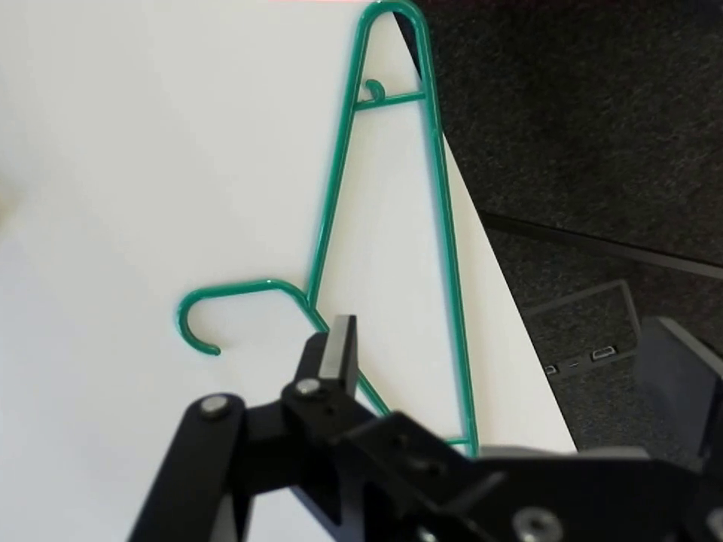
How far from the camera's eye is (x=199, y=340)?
17.50 inches

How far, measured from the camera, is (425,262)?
40.1 centimetres

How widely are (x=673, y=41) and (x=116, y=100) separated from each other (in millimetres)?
1044

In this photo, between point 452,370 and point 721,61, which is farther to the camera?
point 721,61

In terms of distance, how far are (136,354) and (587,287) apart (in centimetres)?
103.4

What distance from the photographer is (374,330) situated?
428mm

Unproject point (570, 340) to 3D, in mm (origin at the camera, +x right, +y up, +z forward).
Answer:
(519, -173, 1249)

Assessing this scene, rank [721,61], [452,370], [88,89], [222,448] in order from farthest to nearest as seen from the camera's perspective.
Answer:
[721,61]
[452,370]
[88,89]
[222,448]

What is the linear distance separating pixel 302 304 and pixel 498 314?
15.9 cm

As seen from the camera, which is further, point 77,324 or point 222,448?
point 77,324

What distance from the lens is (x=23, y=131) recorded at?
0.396m

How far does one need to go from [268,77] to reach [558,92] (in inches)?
33.63

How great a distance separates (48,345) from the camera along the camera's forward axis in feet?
1.525

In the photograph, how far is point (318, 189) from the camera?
0.386 metres

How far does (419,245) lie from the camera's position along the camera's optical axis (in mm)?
395

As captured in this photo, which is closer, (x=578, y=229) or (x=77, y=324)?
(x=77, y=324)

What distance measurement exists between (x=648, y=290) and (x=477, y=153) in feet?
1.737

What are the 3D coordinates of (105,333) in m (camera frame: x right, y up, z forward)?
(-0.217, -0.054, 0.455)

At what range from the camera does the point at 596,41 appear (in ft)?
3.251

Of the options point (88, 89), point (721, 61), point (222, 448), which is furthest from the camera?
point (721, 61)

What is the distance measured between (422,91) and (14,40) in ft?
0.933

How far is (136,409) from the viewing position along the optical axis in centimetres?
48.3

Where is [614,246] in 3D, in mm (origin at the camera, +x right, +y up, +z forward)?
(578, 56, 1145)
